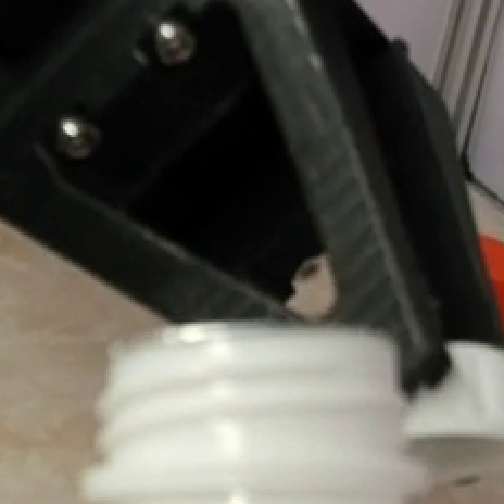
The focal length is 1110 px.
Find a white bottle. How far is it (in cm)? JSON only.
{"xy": [257, 479], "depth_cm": 7.8}
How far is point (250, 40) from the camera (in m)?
0.159
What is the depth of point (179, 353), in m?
0.085
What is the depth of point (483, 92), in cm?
97.4
